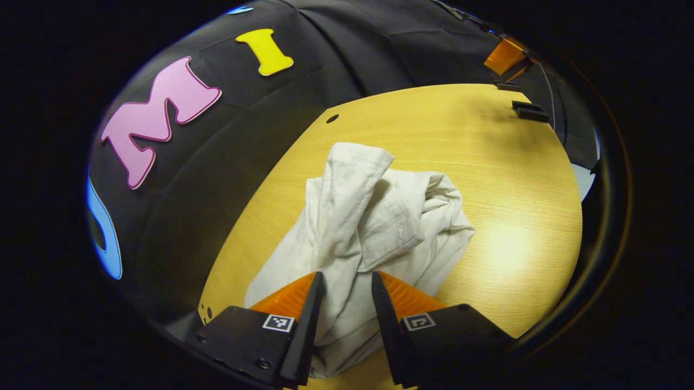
(1) What is the true 3D distance from the surface at (398, 240) to the surface at (282, 225) (cm)?
Solution: 26.7 centimeters.
(2) what's the real distance the surface at (283, 93) to the surface at (224, 179)
Report lengths in cm.
Solution: 36.4 centimeters.
(3) Okay, how far behind the surface at (282, 225) does the surface at (283, 93) sit (cm)?
Solution: 11.7 centimeters.
(4) For the log: distance between the surface at (422, 140) and the surface at (428, 147) (cm)?
Solution: 2.7 centimeters.
(5) I want to know how far the surface at (422, 140) is from the camera. Report lengths in cm.
Solution: 27.1 centimeters.
